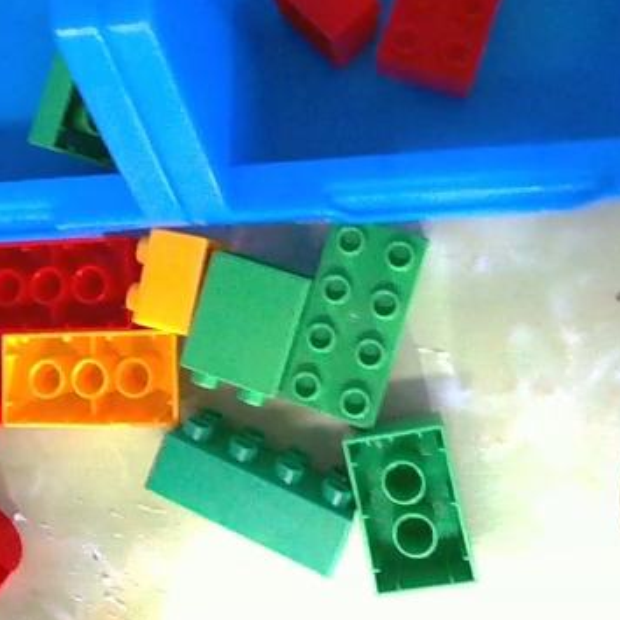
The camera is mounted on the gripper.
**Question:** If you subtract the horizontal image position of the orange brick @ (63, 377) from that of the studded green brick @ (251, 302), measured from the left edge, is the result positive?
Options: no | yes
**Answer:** yes

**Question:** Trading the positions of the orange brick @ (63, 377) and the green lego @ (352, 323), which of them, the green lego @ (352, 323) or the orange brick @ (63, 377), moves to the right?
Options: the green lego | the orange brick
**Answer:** the orange brick

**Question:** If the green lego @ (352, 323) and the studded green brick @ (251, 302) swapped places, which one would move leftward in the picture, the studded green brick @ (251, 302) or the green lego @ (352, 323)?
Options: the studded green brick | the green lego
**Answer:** the green lego

